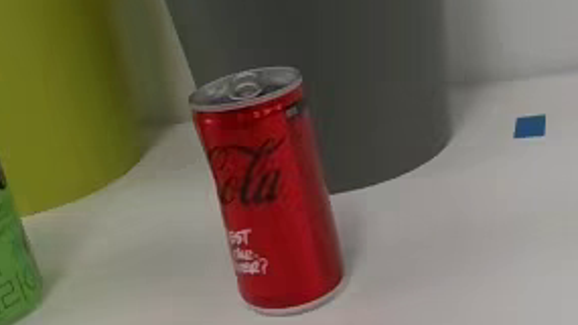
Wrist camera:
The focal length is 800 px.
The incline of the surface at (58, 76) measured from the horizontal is 86°.
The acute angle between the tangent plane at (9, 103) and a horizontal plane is 86°.
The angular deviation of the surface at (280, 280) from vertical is 3°.
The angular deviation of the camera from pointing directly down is 69°.
